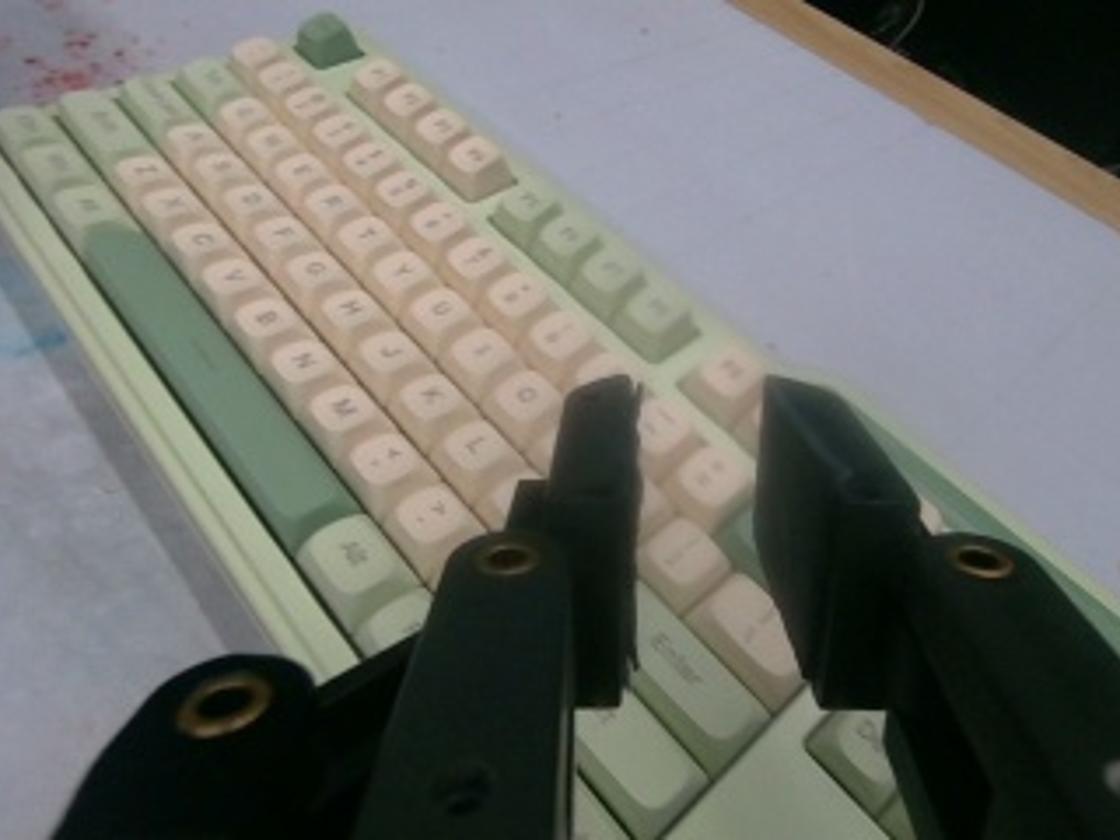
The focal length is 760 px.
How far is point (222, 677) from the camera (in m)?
0.061
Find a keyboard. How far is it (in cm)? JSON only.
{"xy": [344, 295], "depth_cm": 20.7}
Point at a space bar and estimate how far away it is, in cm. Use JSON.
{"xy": [299, 498], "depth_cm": 16.9}
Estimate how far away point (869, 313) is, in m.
0.287
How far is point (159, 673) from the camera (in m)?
0.168
